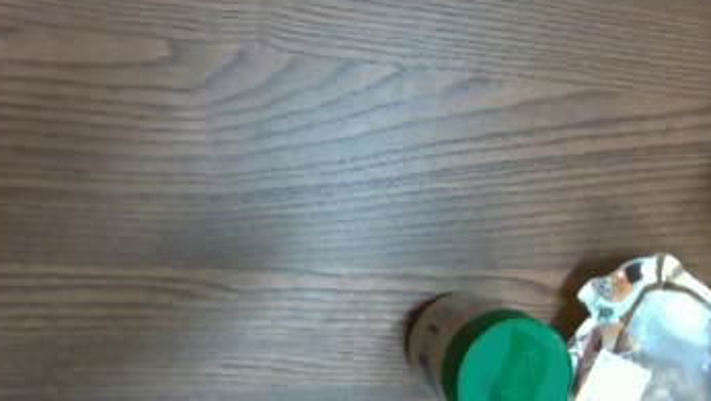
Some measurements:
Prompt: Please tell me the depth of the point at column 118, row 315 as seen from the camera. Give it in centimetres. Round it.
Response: approximately 37 centimetres

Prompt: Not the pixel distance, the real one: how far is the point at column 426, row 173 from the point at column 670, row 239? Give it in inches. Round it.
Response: approximately 7 inches

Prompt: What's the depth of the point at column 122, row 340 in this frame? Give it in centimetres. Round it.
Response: approximately 37 centimetres

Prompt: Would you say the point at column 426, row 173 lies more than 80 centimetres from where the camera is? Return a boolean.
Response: false

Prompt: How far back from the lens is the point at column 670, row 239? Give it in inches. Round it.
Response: approximately 18 inches

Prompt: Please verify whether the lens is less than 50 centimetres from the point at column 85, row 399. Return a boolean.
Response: true

